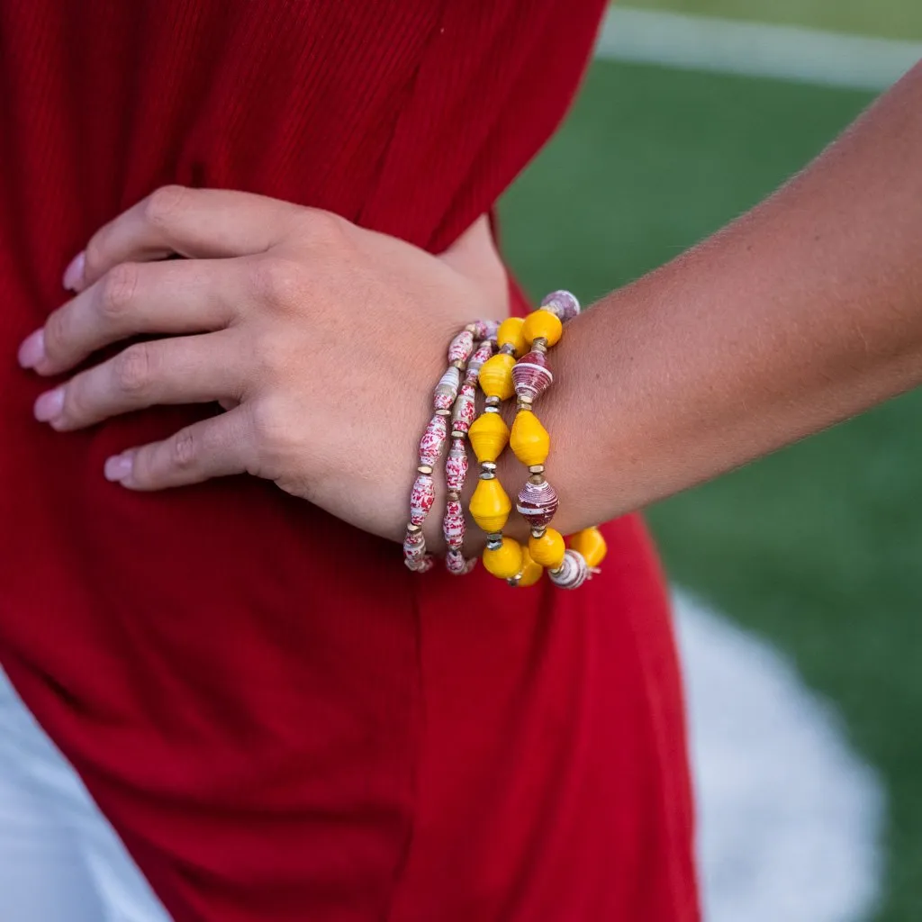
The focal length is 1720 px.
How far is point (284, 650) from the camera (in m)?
0.475
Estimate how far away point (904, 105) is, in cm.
42.2
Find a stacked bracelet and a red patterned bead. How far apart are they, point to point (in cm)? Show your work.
Stacked bracelet: at (490, 444), depth ≈ 45.5 cm
Red patterned bead: at (456, 465), depth ≈ 45.5 cm
Offset across the image ≈ 1.1 cm
Depth offset = 45.5 − 45.5 = 0.0 cm
Total distance = √(offset across the image² + depth offset²) = √(1.1² + 0.0²) = 1.1 cm
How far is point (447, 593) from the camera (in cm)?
48.7
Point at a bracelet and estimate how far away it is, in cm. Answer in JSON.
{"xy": [434, 446], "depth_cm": 45.4}
